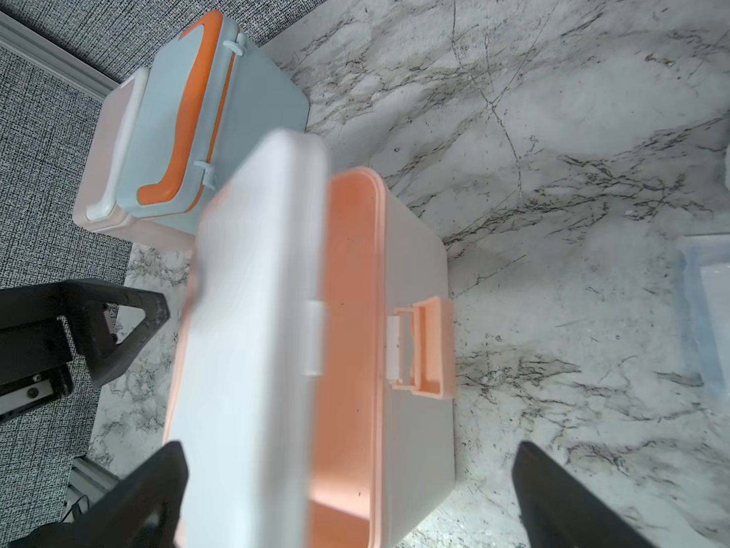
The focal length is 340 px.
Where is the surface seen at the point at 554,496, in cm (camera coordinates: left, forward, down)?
(-4.4, 8.0, 4.8)

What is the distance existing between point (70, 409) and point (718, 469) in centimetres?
95.0

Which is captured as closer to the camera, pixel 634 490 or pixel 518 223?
pixel 634 490

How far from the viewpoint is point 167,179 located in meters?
0.332

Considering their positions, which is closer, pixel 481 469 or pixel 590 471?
pixel 590 471

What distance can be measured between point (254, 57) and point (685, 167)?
0.419 metres

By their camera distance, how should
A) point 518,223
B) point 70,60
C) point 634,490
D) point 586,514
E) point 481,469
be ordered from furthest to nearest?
point 70,60 → point 518,223 → point 481,469 → point 634,490 → point 586,514

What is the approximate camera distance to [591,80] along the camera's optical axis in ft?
0.940

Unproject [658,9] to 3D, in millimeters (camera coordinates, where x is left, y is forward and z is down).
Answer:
(-229, 273, -193)

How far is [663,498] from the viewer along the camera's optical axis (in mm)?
210

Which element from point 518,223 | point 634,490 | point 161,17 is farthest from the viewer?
point 161,17

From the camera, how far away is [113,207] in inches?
16.63

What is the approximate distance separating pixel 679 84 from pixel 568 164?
82mm

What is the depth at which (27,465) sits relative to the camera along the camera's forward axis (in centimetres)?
61.5

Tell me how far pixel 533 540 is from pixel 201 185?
36.3cm

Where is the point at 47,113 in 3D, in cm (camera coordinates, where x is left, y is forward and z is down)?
(66.1, 67.1, -31.2)

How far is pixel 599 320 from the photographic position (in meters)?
0.246

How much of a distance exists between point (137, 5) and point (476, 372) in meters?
0.783

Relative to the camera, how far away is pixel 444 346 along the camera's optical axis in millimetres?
178

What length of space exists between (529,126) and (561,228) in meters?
0.095

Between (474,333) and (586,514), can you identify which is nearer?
(586,514)

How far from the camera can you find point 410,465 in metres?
0.203

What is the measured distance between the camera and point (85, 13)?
23.91 inches
